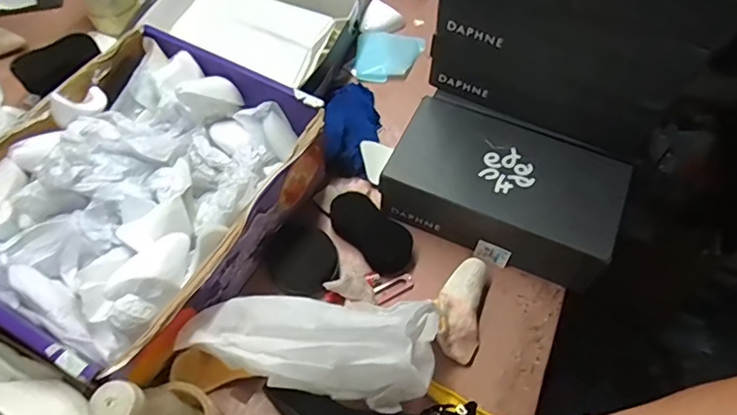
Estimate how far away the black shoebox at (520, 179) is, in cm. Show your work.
Edge pixels: (396, 144), (617, 232)
Actual span ~ 32.6 cm
Span in pixels = sqrt((617 - 396)**2 + (232 - 144)**2) = 238 px
Focal length ~ 520 px
Depth = focal length * actual span / span in pixels = 520 * 32.6 / 238 = 71.2 cm
